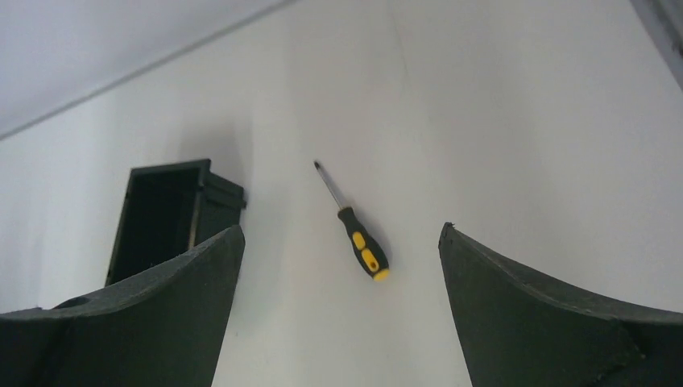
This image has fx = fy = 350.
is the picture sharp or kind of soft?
it's a bit soft and slightly blurry overall.
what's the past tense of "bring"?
brought
Judging from the image, how far is the bin near (161, 216) from the screwdriver near (363, 251)? In centimeters, please. Round it.
26 centimetres
Find how much deeper the bin near (161, 216) is than the screwdriver near (363, 251) in this image. In centimeters, please. Round it.
9 centimetres
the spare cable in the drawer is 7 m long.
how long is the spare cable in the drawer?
the spare cable is 7 m long.
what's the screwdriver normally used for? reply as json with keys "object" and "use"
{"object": "screwdriver", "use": "turning screws"}
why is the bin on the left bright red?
it isn't red, it's black
